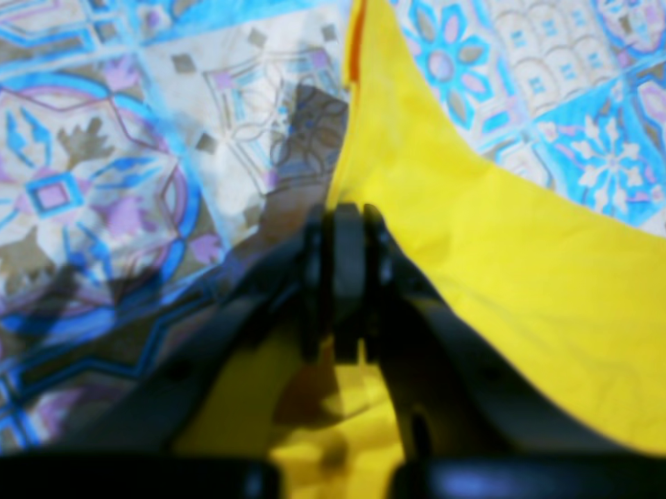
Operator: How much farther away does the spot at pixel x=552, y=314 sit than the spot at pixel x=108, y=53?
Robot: 37 mm
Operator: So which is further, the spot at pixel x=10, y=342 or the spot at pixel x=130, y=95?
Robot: the spot at pixel x=130, y=95
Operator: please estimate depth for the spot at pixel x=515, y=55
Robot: 211 mm
